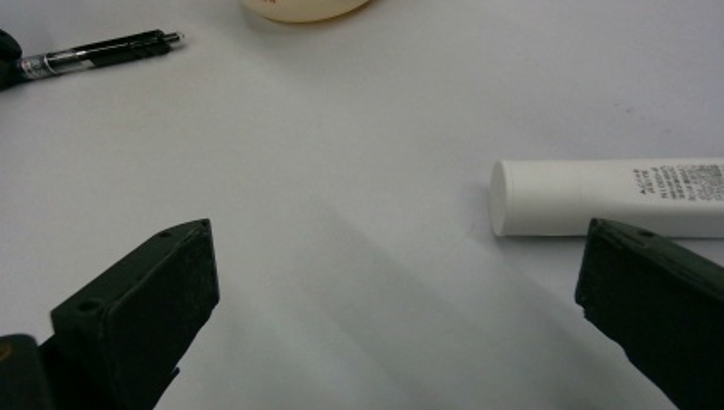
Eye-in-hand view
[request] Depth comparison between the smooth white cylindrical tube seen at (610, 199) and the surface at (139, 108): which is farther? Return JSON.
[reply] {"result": "surface at (139, 108)"}
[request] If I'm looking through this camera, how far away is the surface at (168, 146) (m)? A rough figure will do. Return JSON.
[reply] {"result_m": 0.17}
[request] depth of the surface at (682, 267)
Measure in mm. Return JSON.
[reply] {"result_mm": 62}
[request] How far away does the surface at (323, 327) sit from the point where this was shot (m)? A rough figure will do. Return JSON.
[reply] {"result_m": 0.12}
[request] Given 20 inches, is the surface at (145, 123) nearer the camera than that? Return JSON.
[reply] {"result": true}
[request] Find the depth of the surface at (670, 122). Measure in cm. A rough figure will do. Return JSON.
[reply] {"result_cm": 14}
